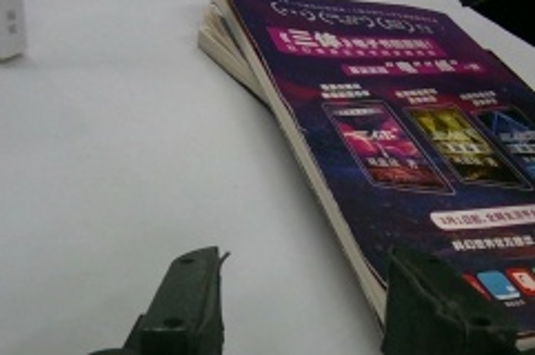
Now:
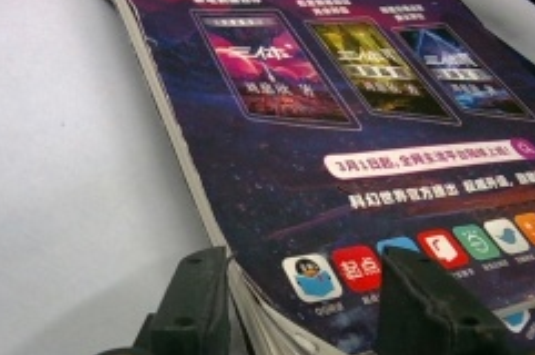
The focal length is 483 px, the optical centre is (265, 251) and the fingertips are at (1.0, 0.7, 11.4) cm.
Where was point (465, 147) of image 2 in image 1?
out of view
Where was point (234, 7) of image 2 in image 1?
[351, 100]
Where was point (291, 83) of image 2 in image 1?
[400, 158]
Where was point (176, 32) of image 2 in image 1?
[316, 122]
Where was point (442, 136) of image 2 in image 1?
[518, 199]
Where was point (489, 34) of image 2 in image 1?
out of view
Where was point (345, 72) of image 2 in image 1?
[438, 149]
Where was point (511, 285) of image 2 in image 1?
out of view
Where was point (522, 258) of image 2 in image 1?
out of view
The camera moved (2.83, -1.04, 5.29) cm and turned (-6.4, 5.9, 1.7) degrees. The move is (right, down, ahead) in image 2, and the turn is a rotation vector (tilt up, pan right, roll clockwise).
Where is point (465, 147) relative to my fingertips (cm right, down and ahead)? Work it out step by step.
In image 1: out of view, so can't triangulate
Depth: about 17.1 cm
Right of the camera = (x - centre x) * depth / focal length = (465 - 265) * 17.1 / 483 = 7.1 cm
Down from the camera = (y - centre y) * depth / focal length = (147 - 251) * 17.1 / 483 = -3.7 cm
From the fingertips = (right, down, depth) - fingertips = (7.1, -3.7, 17.1) - (1.0, 0.7, 11.4) = (6.1, -4.4, 5.7) cm
Would the fingertips close on that exact spot? no
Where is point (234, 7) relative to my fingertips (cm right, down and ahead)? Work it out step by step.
In image 1: (351, 100)
Lens distortion: small
With the camera's turn undone = (351, 100) rotated by (6.4, -5.9, -1.7) degrees = (298, 39)
Parallax in x = 298 - 234 = 64 px
Pixels from centre = 298 - 265 = 33 px
Depth = (focal length * move right - pixels from centre * move ahead) / parallax = (483 * 2.83 - 33 * 5.29) / 64 = (1366.89 - 174.57) / 64 = 1192.32 / 64 = 18.6 cm
Right of the camera = (x - centre x) * depth / focal length = (234 - 265) * 18.6 / 483 = -1.2 cm
Down from the camera = (y - centre y) * depth / focal length = (7 - 251) * 18.6 / 483 = -9.4 cm
From the fingertips = (right, down, depth) - fingertips = (-1.2, -9.4, 18.6) - (1.0, 0.7, 11.4) = (-2.2, -10.1, 7.2) cm
Would the fingertips close on that exact spot? no
